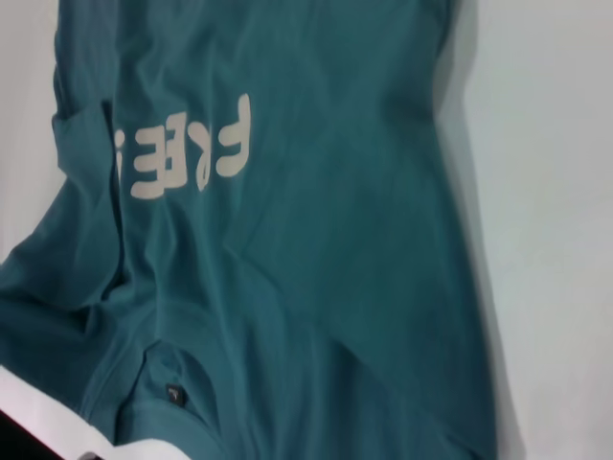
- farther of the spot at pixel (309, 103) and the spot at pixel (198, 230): The spot at pixel (198, 230)
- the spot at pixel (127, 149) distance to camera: 0.449 meters
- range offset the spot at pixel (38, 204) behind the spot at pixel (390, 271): 0.402 meters
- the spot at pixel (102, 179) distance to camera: 0.490 meters
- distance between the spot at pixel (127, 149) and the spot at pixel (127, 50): 0.080 meters
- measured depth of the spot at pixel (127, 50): 0.460 meters
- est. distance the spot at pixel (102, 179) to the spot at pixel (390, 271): 0.320 meters
